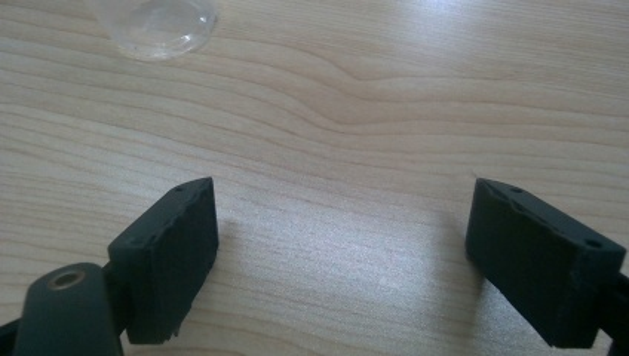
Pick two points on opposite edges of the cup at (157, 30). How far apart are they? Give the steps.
True span ~ 5.0 cm
Edges: (106, 30), (209, 30)
Span in pixels = 209 - 106 = 103 px
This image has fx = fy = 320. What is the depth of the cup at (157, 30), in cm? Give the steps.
Depth = focal length * true span / span in pixels = 320 * 5.0 / 103 = 15.5 cm
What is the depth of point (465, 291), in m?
0.10
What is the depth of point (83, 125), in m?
0.13
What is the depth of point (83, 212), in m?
0.11
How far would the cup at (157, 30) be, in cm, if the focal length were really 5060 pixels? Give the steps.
Depth = focal length * true span / span in pixels = 5060 * 5.0 / 103 = 245.6 cm
